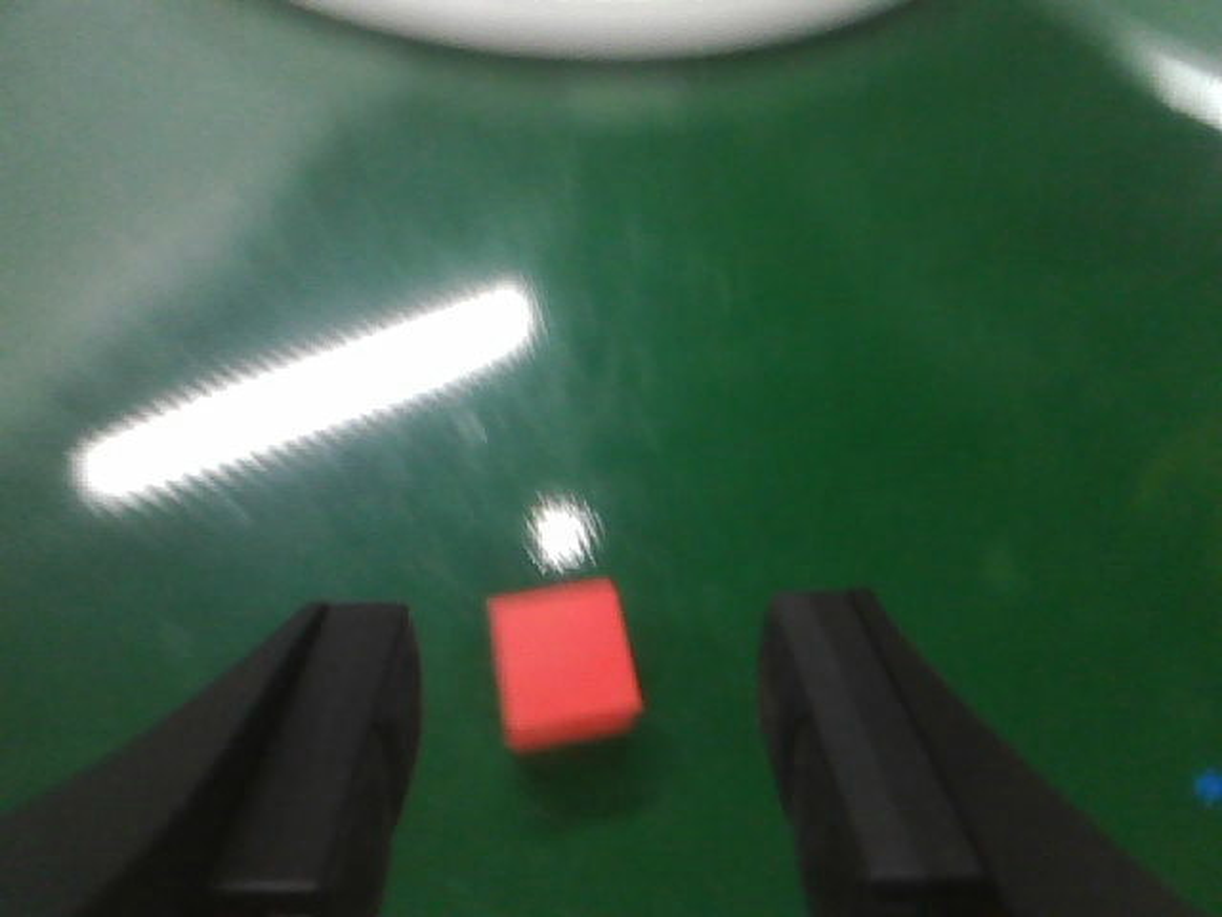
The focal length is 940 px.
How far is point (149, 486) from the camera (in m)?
0.31
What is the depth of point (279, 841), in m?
0.08
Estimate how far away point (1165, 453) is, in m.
0.35
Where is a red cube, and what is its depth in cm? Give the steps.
Position in the image: (562, 654)
Edges: (550, 586), (577, 740)
Apparent size = sqrt((577 - 550)^2 + (740 - 586)^2) = 156 px
True size ≈ 4.2 cm
Depth = focal length * true size / apparent size = 940 * 4.2 / 156 = 25.3 cm
